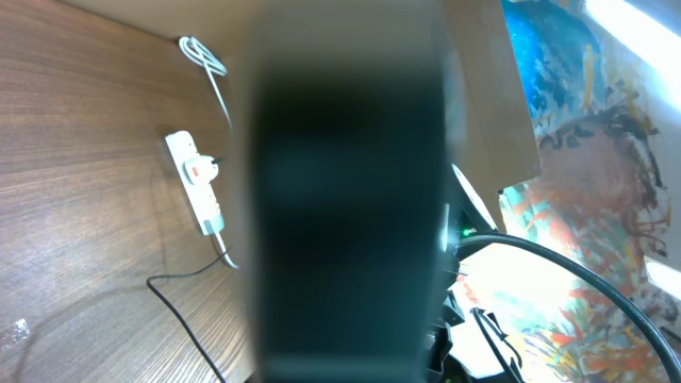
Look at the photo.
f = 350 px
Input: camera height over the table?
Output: 0.383 m
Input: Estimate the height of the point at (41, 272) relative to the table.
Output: 0.000 m
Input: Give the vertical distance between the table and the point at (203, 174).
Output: 0.051 m
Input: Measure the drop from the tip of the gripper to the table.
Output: 0.357 m
